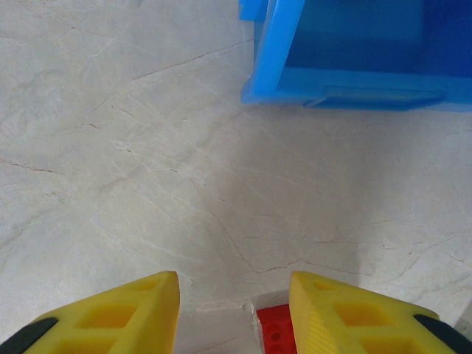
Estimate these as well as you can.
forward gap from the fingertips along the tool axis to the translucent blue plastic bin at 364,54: 15.8 cm.
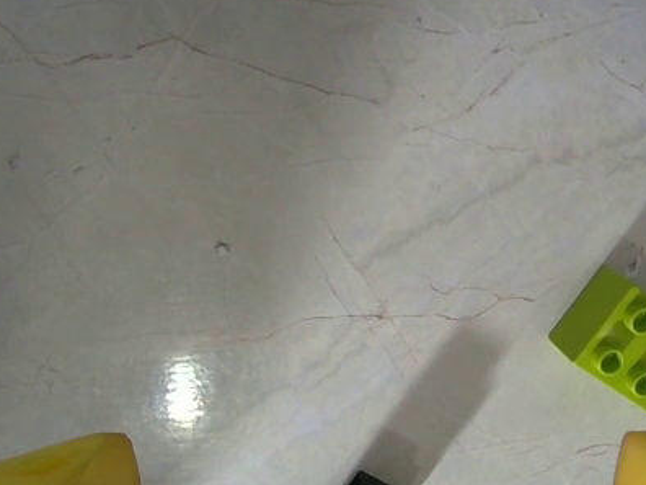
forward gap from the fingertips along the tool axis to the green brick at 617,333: 9.8 cm.
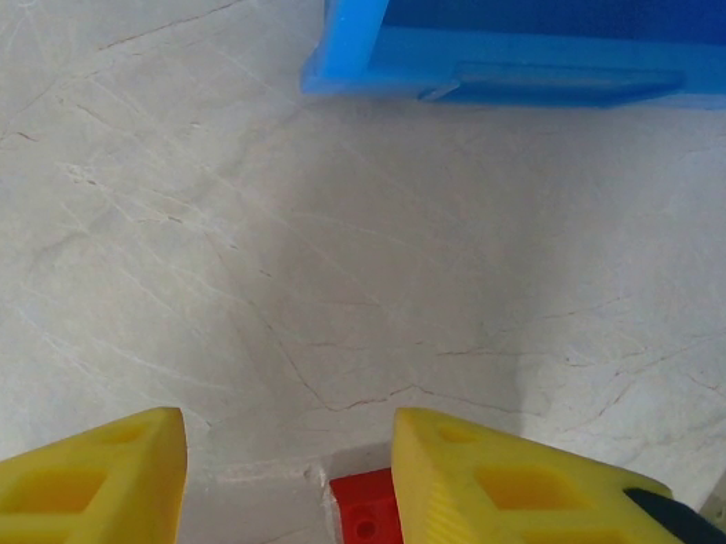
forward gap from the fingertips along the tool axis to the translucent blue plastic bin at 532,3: 15.9 cm.
